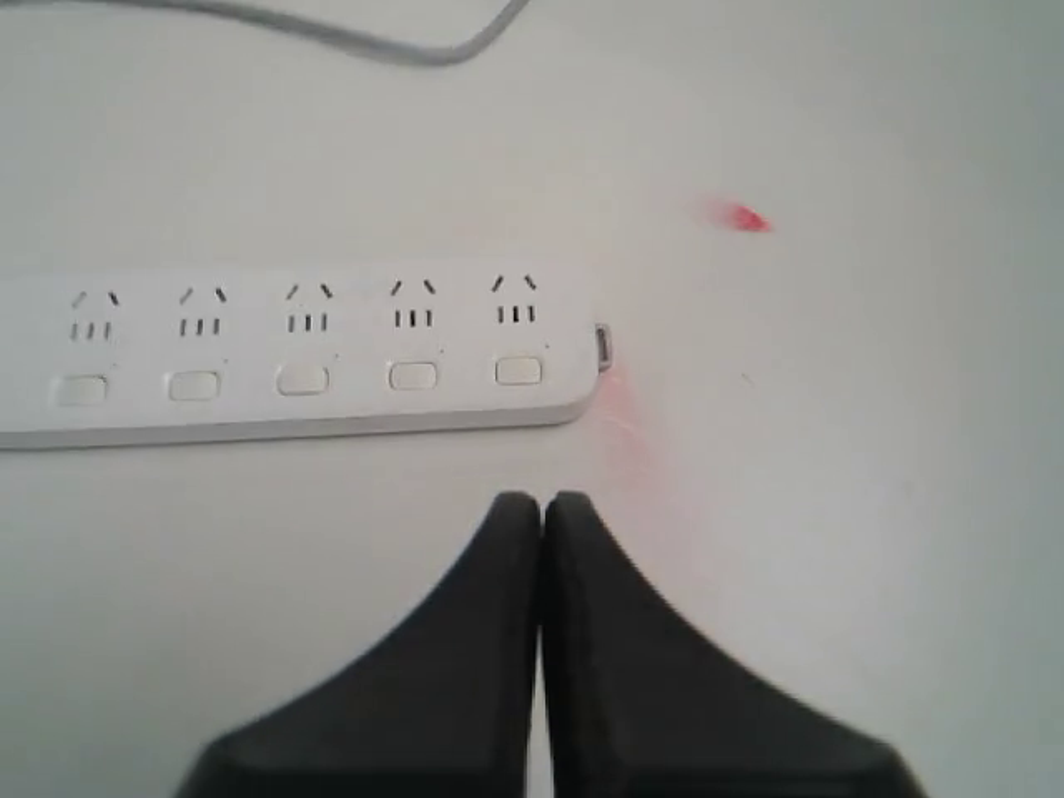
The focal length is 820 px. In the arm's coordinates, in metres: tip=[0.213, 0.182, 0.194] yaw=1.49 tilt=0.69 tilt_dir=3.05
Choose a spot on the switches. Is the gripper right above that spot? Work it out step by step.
Switches: pixel (301, 379)
Spot straight below the gripper: (518, 629)
Error right in the picture ≈ -0.087 m
Error up in the picture ≈ 0.092 m
Picture right, in the arm's axes = (cos(yaw), sin(yaw)) = (cos(1.49), sin(1.49)) = (0.081, 0.997)
Picture up, in the arm's axes = (-sin(yaw), cos(yaw)) = (-0.997, 0.081)
Move = error right · picture right + error up · picture up = -0.087 · (0.081, 0.997) + 0.092 · (-0.997, 0.081) = (-0.099, -0.079) m
Target = tip + move = (0.213, 0.182) + (-0.099, -0.079) = (0.114, 0.103) m
Distance to move = √((-0.099)² + (-0.079)²) = 0.127 m
Lined up (within 0.02 m)? 0.127 ≥ 0.02, so no
